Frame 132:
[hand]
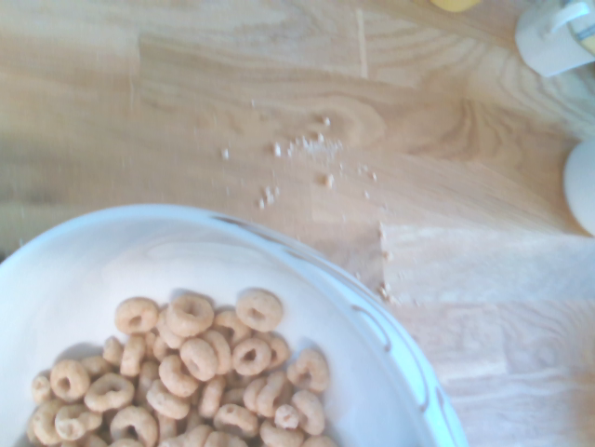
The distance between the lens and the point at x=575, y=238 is 450 millimeters.
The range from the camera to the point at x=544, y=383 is 400 millimeters.
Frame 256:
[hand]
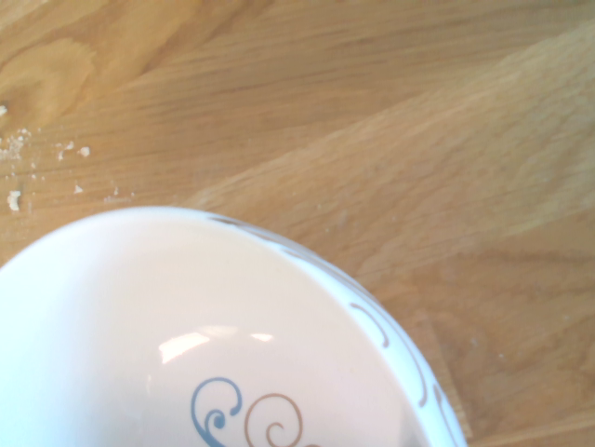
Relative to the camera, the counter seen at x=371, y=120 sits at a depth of 183 millimeters.
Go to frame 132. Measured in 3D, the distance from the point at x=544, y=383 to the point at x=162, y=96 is 320 millimeters.
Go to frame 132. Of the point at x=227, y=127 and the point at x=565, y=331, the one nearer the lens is the point at x=227, y=127.
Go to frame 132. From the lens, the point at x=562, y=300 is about 427 millimeters away.
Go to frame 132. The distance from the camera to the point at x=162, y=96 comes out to 300 millimeters.
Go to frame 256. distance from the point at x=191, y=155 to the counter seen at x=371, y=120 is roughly 66 millimeters
